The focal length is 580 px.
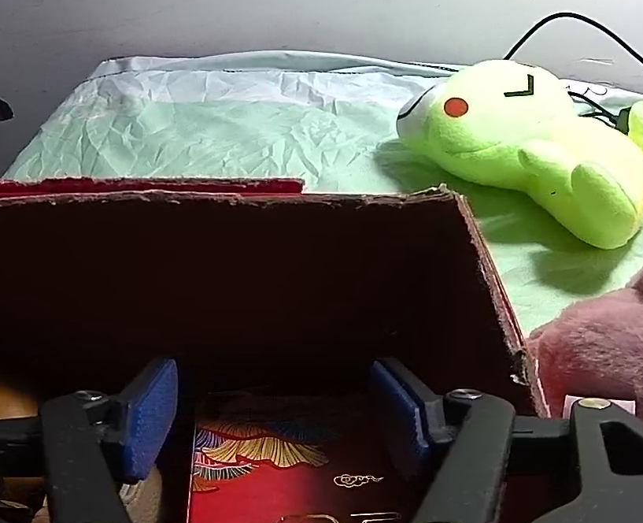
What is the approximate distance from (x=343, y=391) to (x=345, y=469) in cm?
4.3

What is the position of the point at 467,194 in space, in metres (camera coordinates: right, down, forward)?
(0.109, -0.049, 0.426)

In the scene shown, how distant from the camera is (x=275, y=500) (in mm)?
196

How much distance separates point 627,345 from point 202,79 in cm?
48.8

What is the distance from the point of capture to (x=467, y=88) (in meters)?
0.402

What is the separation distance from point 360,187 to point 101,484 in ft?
1.216

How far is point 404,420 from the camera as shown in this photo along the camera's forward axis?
110 millimetres

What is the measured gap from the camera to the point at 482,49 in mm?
596

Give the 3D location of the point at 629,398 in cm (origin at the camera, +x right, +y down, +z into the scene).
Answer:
(8.4, 3.8, 14.2)

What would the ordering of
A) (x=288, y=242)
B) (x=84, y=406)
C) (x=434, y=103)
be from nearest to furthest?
1. (x=84, y=406)
2. (x=288, y=242)
3. (x=434, y=103)

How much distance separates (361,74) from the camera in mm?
566

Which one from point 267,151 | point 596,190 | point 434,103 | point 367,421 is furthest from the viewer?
point 267,151

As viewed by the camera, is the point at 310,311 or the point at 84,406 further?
the point at 310,311

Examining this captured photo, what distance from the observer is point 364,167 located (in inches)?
17.66

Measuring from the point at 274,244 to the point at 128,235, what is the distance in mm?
50

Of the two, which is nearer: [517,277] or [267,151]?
[517,277]

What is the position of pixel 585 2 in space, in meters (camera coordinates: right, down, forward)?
(0.295, -0.276, 0.552)

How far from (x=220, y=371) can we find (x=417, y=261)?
0.093 meters

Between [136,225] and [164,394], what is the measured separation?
81mm

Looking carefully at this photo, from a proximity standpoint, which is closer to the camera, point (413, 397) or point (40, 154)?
point (413, 397)

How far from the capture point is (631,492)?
66 mm

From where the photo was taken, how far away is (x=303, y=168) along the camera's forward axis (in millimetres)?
442

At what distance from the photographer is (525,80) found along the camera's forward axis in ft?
1.312
